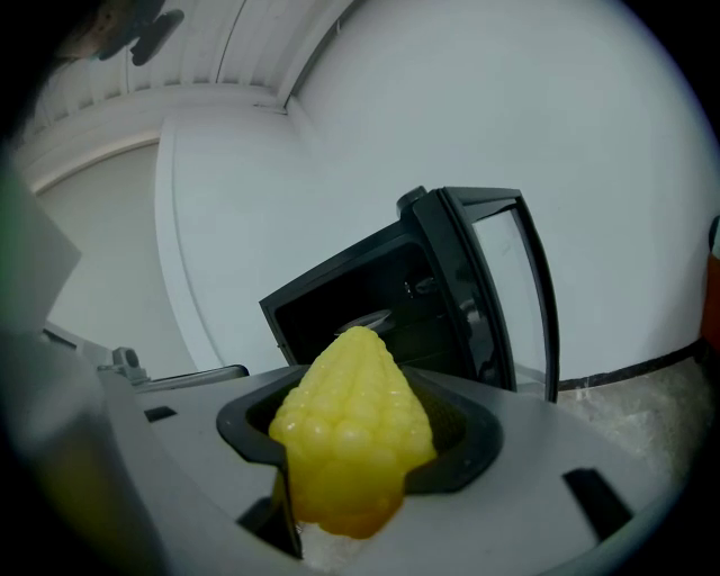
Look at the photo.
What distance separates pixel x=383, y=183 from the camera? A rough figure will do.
33 in

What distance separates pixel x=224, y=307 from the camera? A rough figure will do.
23 in

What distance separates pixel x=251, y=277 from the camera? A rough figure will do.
27 in

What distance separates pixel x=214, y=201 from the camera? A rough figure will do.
25 in

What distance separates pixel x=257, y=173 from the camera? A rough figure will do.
32 in

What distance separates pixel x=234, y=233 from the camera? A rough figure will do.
27 in

